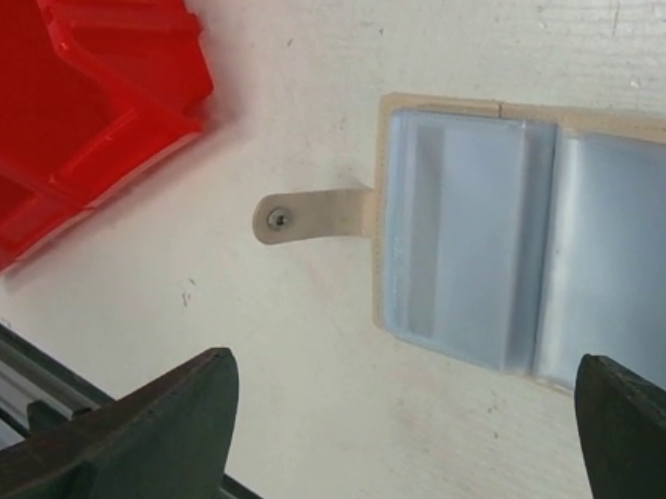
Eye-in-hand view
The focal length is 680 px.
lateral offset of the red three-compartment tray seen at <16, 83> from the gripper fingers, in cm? Probably 22.0 centimeters to the left.
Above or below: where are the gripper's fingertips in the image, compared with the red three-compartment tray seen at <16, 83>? In the image, the gripper's fingertips are below the red three-compartment tray seen at <16, 83>.
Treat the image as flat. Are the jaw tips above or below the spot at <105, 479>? In the image, the jaw tips are above the spot at <105, 479>.
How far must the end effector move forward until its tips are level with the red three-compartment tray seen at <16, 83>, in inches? The red three-compartment tray seen at <16, 83> is 9.6 inches ahead.
